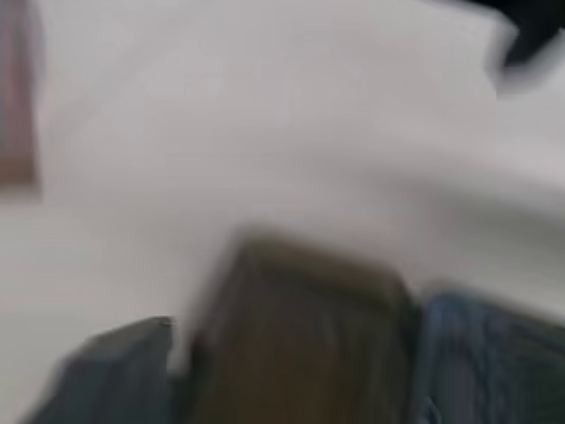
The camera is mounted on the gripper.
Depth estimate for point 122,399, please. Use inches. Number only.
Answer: 3
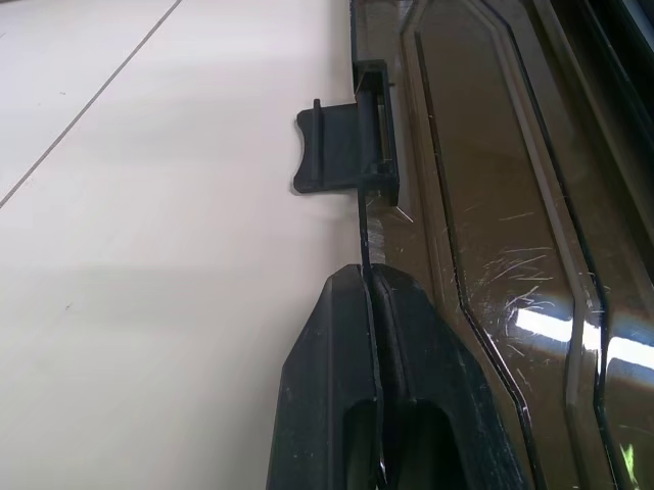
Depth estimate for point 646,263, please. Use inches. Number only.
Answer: 4
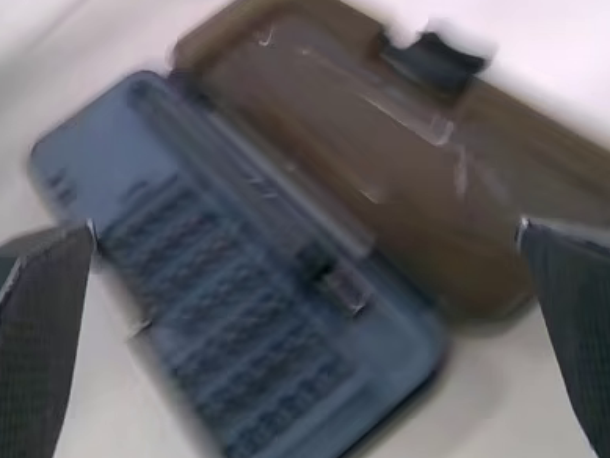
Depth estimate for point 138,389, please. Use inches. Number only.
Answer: 9
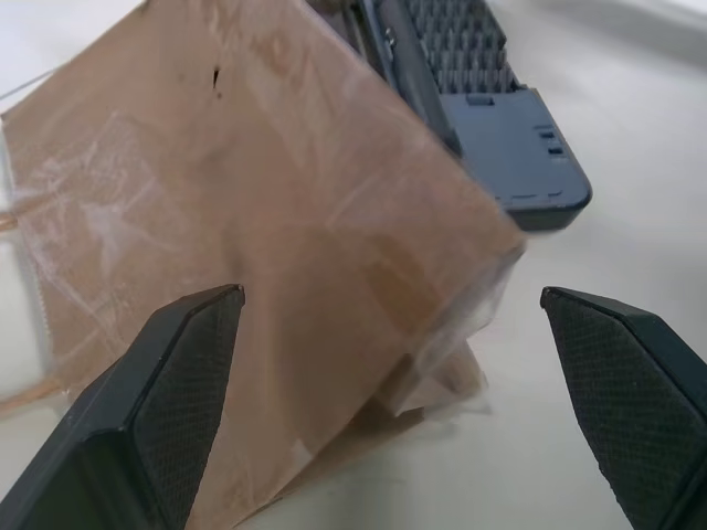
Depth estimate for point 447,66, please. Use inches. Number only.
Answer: 9
